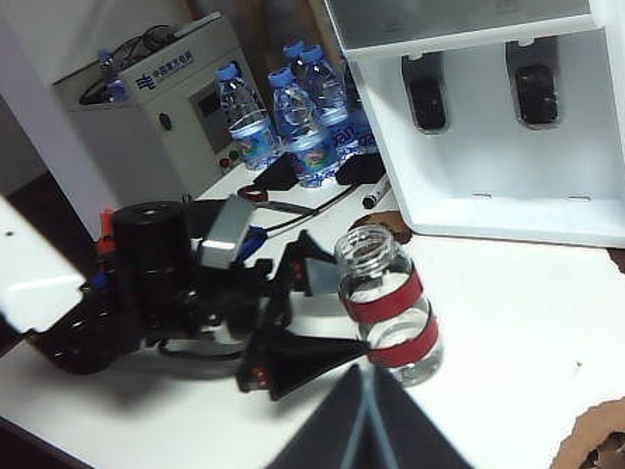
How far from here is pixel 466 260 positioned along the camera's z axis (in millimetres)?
621

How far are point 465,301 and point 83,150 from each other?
7.163 feet

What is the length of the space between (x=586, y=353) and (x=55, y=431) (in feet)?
1.663

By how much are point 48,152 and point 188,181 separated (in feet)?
2.653

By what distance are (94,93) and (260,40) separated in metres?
0.632

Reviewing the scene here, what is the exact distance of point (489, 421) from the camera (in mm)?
455

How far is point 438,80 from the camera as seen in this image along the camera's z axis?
1.840 ft

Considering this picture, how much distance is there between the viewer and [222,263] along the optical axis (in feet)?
1.644

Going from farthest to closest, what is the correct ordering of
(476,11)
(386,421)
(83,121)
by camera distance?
1. (83,121)
2. (476,11)
3. (386,421)

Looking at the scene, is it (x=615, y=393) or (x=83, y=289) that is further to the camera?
(x=83, y=289)

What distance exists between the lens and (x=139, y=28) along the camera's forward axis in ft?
8.621

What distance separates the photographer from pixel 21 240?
47.7 cm

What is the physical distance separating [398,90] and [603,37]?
0.199 m

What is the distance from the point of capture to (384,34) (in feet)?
1.788

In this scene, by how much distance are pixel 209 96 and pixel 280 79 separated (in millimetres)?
1445

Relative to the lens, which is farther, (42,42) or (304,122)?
(42,42)

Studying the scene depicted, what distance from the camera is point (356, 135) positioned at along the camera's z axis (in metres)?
0.910

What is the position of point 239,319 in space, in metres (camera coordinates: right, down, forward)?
(-0.058, 0.068, 0.517)

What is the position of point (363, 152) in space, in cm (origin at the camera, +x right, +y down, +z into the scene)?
(7.1, -11.6, 89.8)

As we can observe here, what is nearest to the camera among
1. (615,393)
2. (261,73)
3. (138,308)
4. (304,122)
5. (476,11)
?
(615,393)

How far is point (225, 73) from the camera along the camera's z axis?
0.975 metres

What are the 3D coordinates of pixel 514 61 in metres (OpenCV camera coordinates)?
(0.163, -0.140, 0.503)
